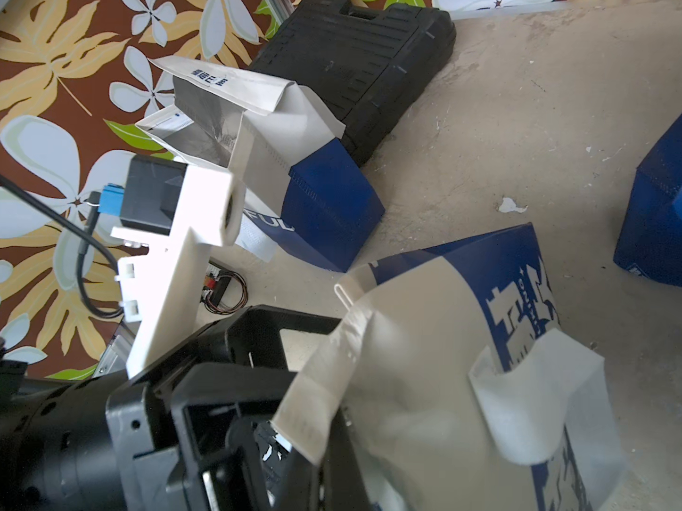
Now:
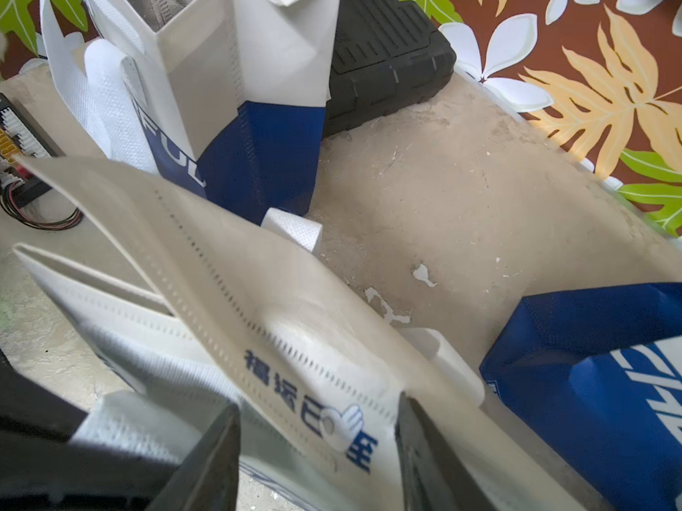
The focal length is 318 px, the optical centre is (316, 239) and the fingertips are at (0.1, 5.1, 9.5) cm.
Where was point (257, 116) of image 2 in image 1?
[302, 171]
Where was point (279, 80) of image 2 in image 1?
[299, 142]
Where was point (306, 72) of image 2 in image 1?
[310, 127]
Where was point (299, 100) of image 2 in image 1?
[318, 145]
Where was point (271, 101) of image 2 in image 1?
[304, 157]
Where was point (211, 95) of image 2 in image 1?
[269, 177]
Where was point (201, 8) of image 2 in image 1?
[241, 140]
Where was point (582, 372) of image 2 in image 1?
out of view
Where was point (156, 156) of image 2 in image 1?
[262, 229]
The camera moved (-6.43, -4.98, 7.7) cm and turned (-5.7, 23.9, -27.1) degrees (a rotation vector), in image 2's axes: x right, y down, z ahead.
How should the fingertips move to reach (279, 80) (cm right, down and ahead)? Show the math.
Same point in image 1: (299, 142)
Lens distortion: small, but non-square pixels can throw off triangulation
Estimated depth ~ 19.9 cm
Right of the camera ~ -2.3 cm
Down from the camera ~ -9.3 cm
From the fingertips = (right, down, depth) - fingertips = (-2.3, -9.3, 19.9) - (0.1, 5.1, 9.5) = (-2.4, -14.4, 10.4) cm
Would the fingertips close on that exact spot? no
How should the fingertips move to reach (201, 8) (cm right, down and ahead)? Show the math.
Same point in image 1: (241, 140)
Lens distortion: small, but non-square pixels can throw off triangulation
Estimated depth ~ 15.0 cm
Right of the camera ~ -5.4 cm
Down from the camera ~ -10.2 cm
From the fingertips = (right, down, depth) - fingertips = (-5.4, -10.2, 15.0) - (0.1, 5.1, 9.5) = (-5.5, -15.3, 5.5) cm
Would the fingertips close on that exact spot? no
